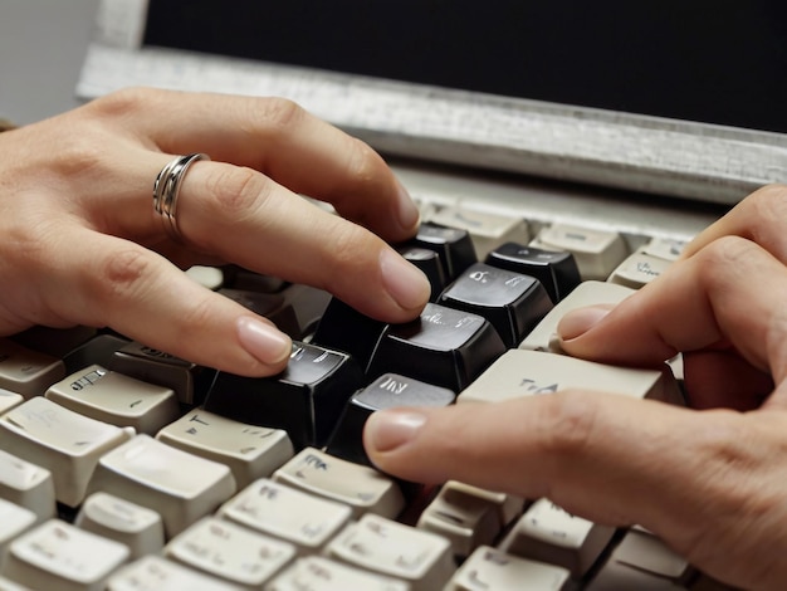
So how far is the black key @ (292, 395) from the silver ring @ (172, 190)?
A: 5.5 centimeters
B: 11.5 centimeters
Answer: A
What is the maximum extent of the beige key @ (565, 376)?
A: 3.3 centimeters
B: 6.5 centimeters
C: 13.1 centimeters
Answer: A
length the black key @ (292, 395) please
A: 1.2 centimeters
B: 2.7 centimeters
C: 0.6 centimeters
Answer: B
